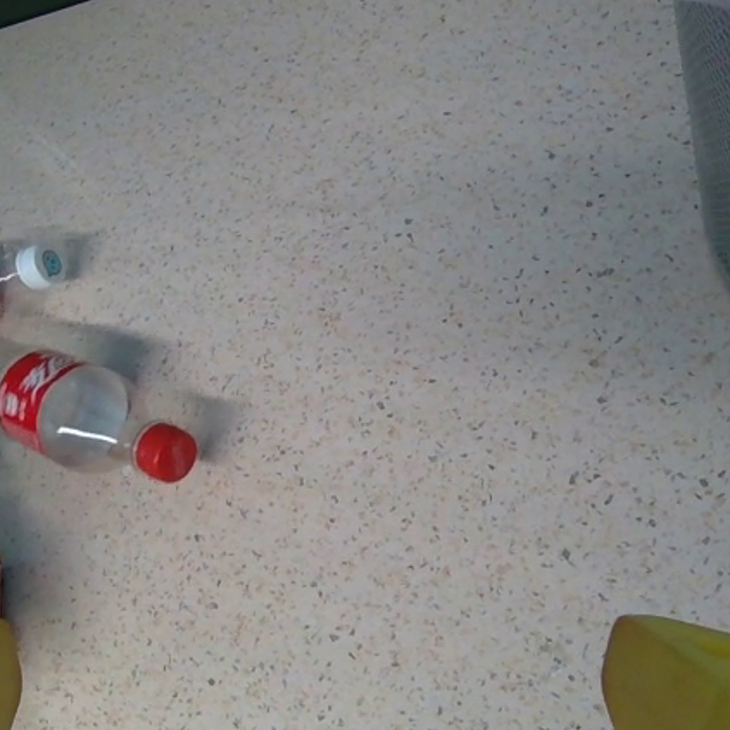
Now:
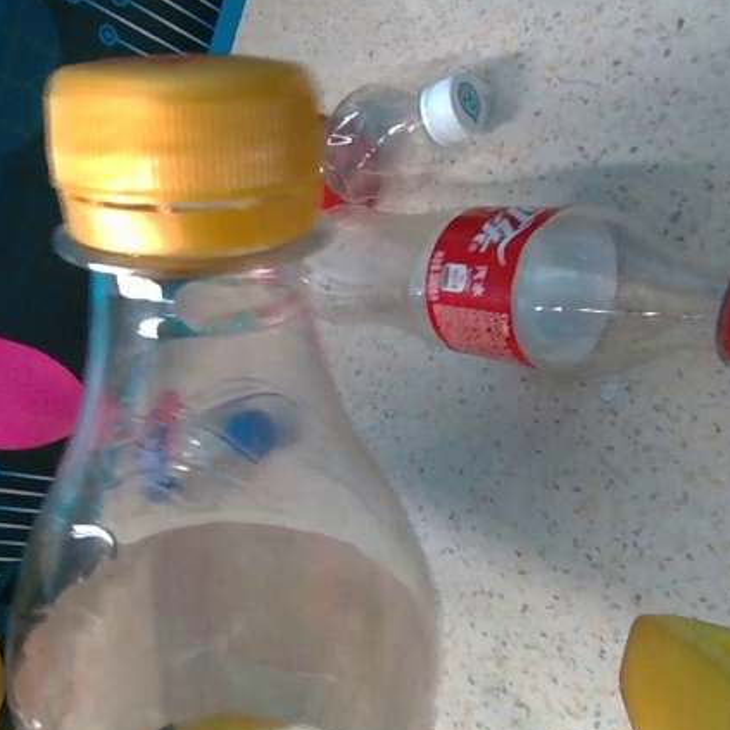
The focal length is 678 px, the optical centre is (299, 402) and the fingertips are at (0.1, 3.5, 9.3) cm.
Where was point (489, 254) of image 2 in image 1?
[28, 393]
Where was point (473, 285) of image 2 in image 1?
[19, 412]
